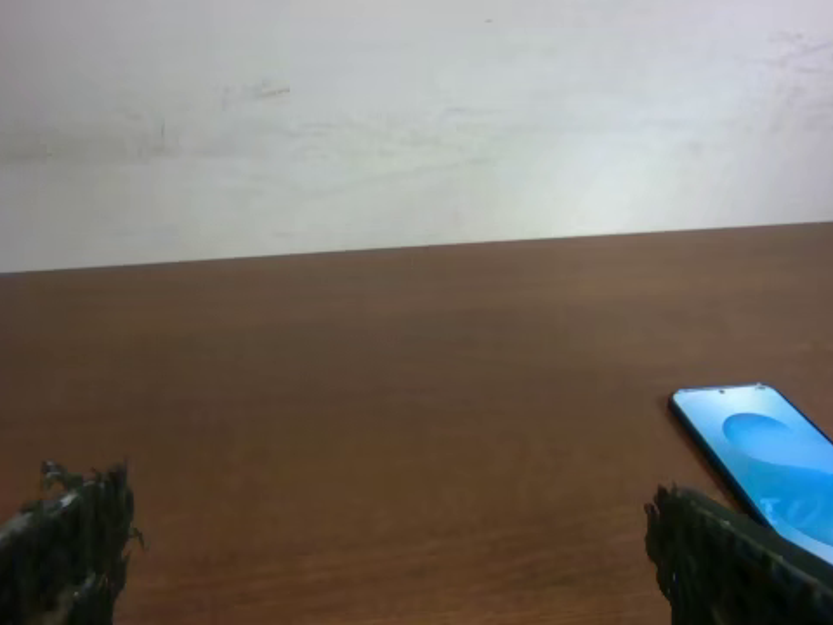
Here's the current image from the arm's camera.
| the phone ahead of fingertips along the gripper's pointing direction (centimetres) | 17.2 |
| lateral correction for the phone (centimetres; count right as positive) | 22.3 |
